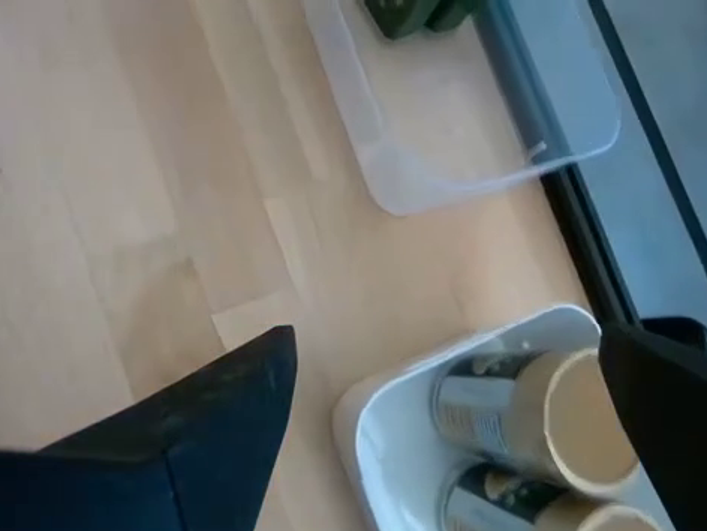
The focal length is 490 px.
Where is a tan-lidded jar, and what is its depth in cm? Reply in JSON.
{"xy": [525, 410], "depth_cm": 20.1}
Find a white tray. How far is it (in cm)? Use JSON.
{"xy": [397, 458], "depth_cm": 27.7}
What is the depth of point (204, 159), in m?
0.274
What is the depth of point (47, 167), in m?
0.245
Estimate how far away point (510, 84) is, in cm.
34.8
